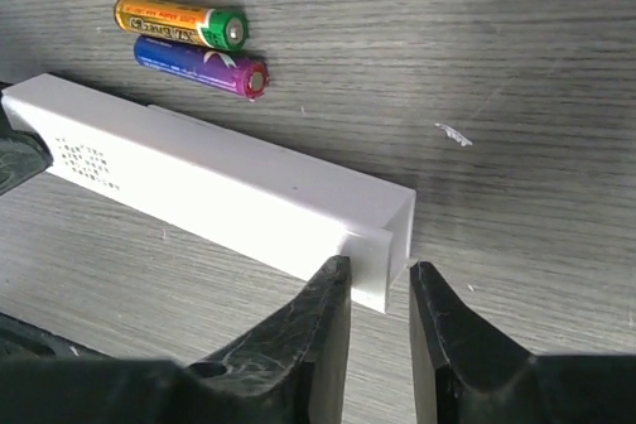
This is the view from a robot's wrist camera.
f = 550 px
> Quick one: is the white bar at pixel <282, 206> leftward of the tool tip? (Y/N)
Y
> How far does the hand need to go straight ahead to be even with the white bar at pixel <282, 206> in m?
roughly 0.013 metres
